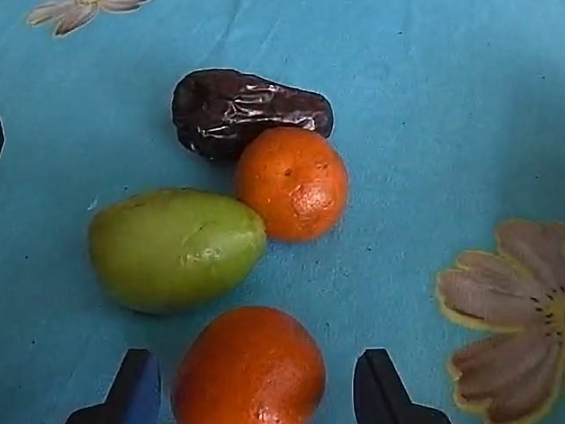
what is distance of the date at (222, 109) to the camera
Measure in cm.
17.3 centimetres
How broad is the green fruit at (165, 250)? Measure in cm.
3.5 centimetres
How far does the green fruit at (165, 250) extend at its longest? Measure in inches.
2.0 inches
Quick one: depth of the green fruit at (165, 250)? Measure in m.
0.145 metres
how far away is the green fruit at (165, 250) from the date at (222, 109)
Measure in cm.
5.5 centimetres
